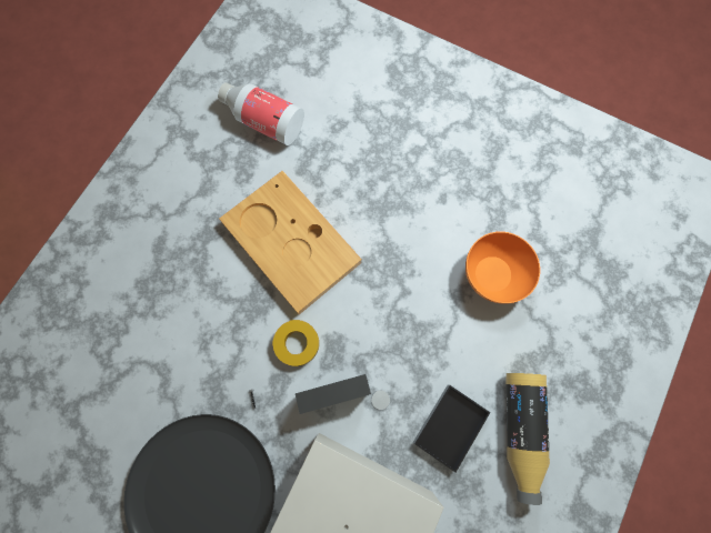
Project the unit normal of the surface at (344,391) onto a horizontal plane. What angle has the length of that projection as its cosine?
About 90 degrees
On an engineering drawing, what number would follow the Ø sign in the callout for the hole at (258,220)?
About 55 mm
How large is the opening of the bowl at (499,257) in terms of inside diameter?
About 99 mm
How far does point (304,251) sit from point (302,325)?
About 108 mm
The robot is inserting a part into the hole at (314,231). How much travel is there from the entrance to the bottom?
About 20 mm
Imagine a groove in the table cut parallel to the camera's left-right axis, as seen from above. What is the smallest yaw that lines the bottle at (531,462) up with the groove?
About 86 degrees
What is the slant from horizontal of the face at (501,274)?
About 0 degrees
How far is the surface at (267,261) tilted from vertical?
About 90 degrees
